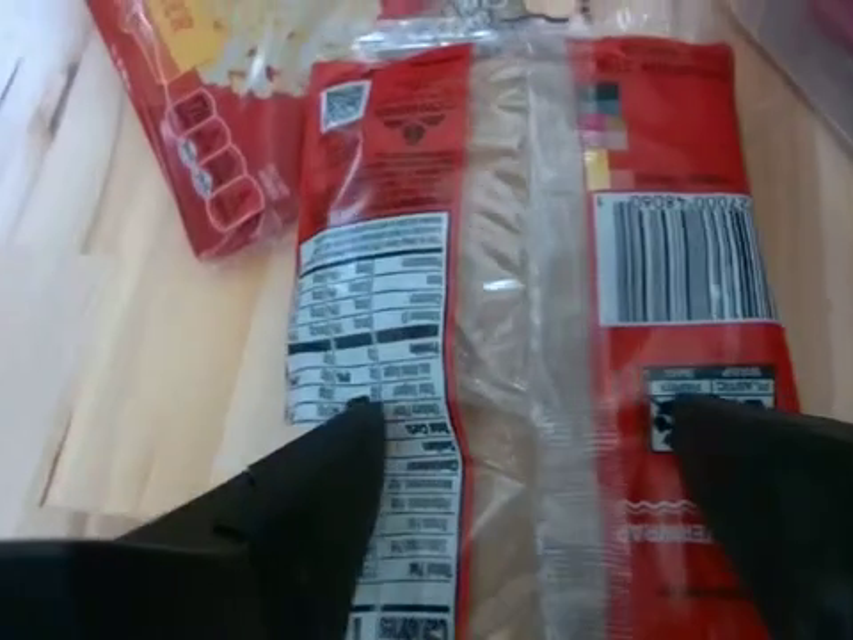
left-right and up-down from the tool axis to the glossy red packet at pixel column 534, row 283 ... Right by 0.1 inches / up by 1.0 inches.
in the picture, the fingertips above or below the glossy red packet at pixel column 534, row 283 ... Below.
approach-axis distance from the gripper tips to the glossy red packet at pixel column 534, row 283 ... 0.5 inches.
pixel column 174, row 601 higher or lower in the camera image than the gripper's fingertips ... Lower.
